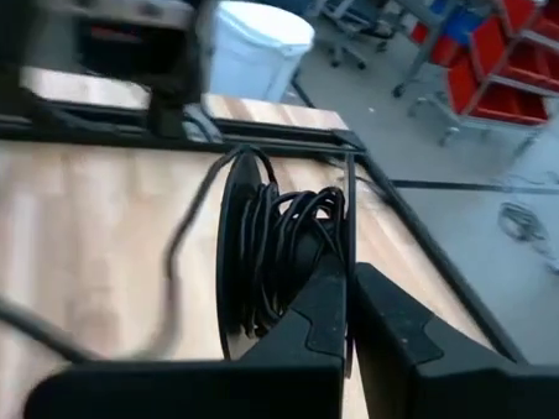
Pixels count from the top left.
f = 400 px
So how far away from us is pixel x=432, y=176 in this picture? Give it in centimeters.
259.3 cm
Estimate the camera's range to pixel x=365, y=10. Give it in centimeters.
347.5 cm
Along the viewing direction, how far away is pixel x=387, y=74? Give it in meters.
3.813 m
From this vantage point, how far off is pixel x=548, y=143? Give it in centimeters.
399.9 cm
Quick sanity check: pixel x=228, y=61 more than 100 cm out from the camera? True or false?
True
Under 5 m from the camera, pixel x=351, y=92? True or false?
True
